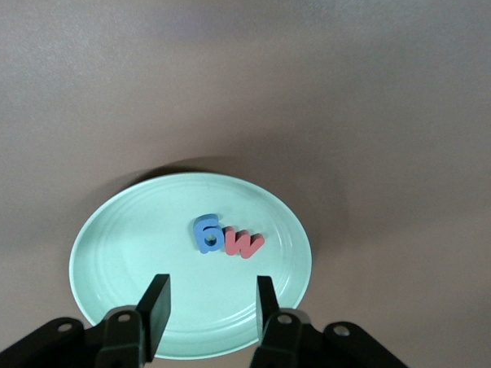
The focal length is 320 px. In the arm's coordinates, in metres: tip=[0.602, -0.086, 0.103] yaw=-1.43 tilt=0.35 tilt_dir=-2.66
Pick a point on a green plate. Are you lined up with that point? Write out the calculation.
Green plate: pixel (137, 238)
Going straight down, the gripper lands at: (204, 207)
Error right in the image ≈ -0.058 m
Error up in the image ≈ -0.025 m
Image right, in the arm's axes = (cos(yaw), sin(yaw)) = (cos(-1.43), sin(-1.43)) = (0.140, -0.990)
Image up, in the arm's axes = (-sin(yaw), cos(yaw)) = (0.990, 0.140)
Move = error right × image right + error up × image up = -0.058 × (0.140, -0.990) + (-0.025) × (0.990, 0.140) = (-0.033, 0.054) m
New position = tip + move = (0.602, -0.086) + (-0.033, 0.054) = (0.569, -0.032) m
Distance to move = √((-0.033)² + 0.054²) = 0.063 m
Lined up (within 0.02 m)? 0.063 ≥ 0.02, so no
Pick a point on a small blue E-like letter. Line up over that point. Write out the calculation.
Small blue E-like letter: pixel (209, 238)
Going straight down, the gripper lands at: (204, 207)
Error right in the image ≈ 0.003 m
Error up in the image ≈ -0.029 m
Image right, in the arm's axes = (cos(yaw), sin(yaw)) = (cos(-1.43), sin(-1.43)) = (0.140, -0.990)
Image up, in the arm's axes = (-sin(yaw), cos(yaw)) = (0.990, 0.140)
Move = error right × image right + error up × image up = 0.003 × (0.140, -0.990) + (-0.029) × (0.990, 0.140) = (-0.028, -0.007) m
New position = tip + move = (0.602, -0.086) + (-0.028, -0.007) = (0.574, -0.093) m
Distance to move = √((-0.028)² + (-0.007)²) = 0.029 m
Lined up before the move (within 0.02 m)? 0.029 ≥ 0.02, so no
